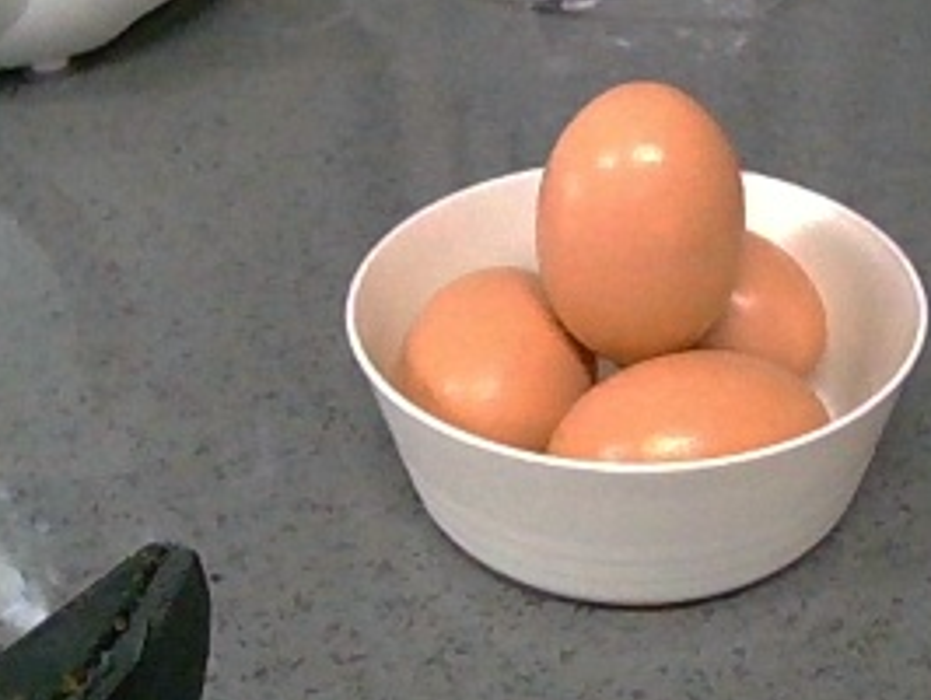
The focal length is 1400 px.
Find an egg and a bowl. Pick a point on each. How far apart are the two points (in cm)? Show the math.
Egg: at (638, 225), depth ≈ 26.4 cm
Bowl: at (568, 526), depth ≈ 25.0 cm
Gap across the image ≈ 5.6 cm
Depth gap = 26.4 − 25.0 = 1.4 cm
Distance = √(gap across the image² + depth gap²) = √(5.6² + 1.4²) = 5.8 cm
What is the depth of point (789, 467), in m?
0.246
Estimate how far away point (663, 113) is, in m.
0.270
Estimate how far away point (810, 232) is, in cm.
31.9
